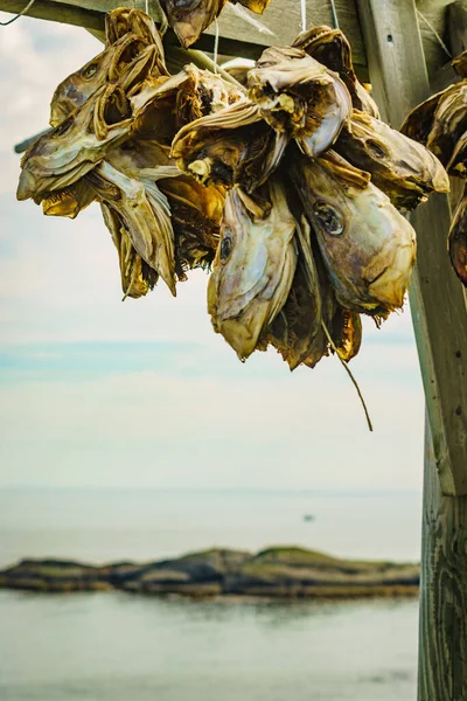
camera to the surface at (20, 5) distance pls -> 2.1 m.
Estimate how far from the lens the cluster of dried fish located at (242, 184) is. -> 1.7 m.
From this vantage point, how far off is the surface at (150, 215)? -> 1.9 m.
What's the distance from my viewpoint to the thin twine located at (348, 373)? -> 1.7 m.
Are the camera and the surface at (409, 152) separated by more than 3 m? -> Nope.
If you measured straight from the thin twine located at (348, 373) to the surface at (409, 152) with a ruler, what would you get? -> 0.3 m.
